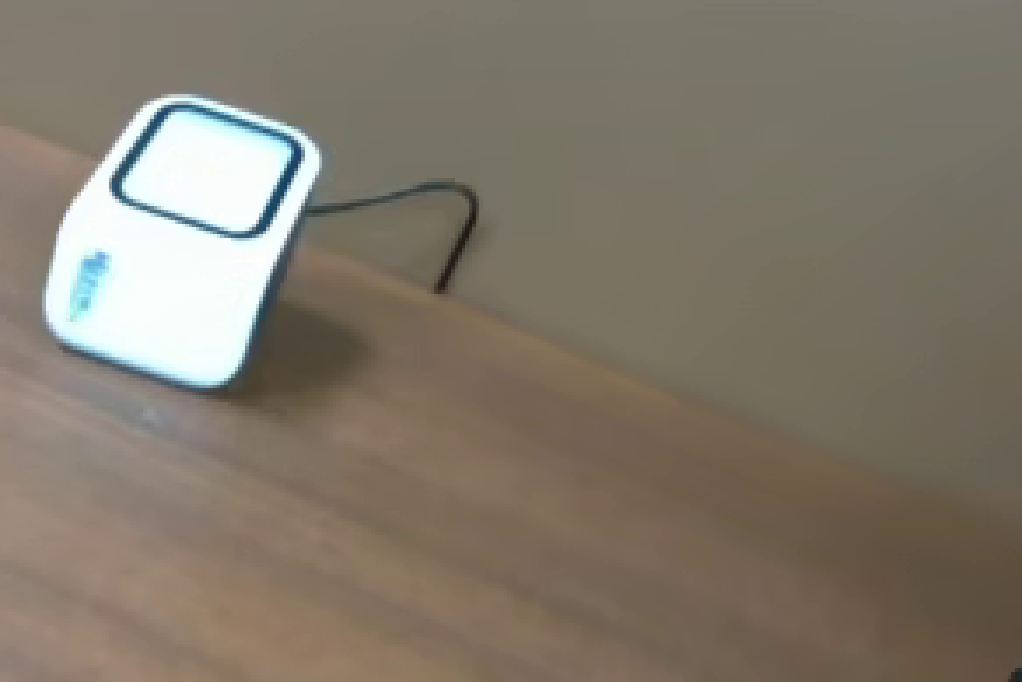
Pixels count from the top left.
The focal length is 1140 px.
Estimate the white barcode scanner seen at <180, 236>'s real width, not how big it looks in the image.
~9.2 cm.
